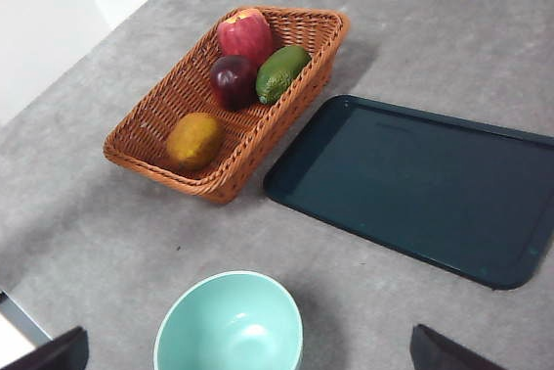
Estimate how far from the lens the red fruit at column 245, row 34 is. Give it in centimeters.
roughly 54.2 centimeters
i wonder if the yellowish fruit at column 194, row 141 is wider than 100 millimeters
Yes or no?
no
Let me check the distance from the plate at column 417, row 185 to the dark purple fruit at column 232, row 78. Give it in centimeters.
roughly 24.5 centimeters
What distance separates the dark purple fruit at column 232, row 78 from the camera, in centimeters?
roughly 51.6 centimeters
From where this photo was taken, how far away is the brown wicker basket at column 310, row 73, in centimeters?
roughly 47.6 centimeters
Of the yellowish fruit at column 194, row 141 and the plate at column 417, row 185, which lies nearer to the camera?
the plate
